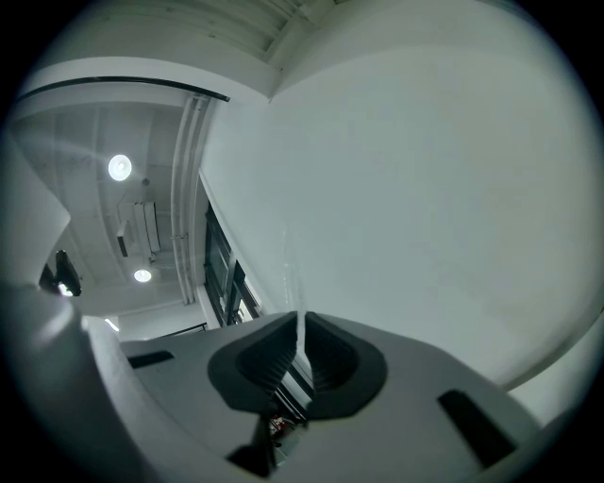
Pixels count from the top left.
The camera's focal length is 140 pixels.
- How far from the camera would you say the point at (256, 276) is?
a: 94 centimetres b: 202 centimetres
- a
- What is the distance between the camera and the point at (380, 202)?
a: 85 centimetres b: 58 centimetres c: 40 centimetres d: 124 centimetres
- c
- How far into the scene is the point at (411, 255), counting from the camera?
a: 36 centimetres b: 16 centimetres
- a
